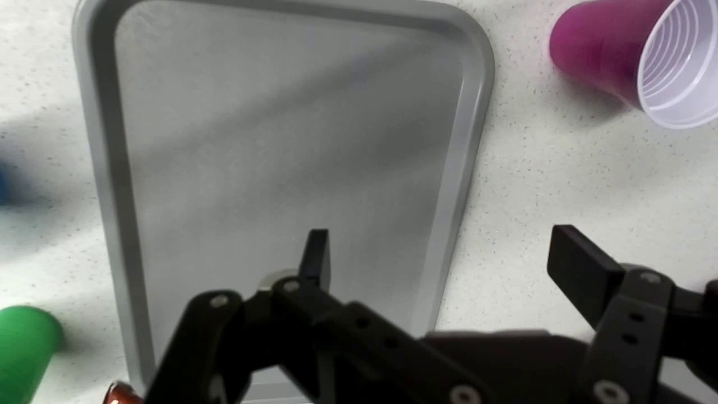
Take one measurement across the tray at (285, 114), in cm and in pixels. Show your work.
Actual size ≈ 31.1 cm
Edges: (99, 197), (479, 134)
Size in pixels = sqrt((479 - 99)^2 + (197 - 134)^2) = 385 px
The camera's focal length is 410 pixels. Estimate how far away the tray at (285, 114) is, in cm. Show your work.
Depth = focal length * actual size / size in pixels = 410 * 31.1 / 385 = 33.1 cm
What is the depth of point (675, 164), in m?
0.429
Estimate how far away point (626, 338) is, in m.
0.085
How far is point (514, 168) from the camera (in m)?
0.395
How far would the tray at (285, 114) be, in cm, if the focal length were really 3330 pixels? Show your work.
Depth = focal length * actual size / size in pixels = 3330 * 31.1 / 385 = 269.0 cm
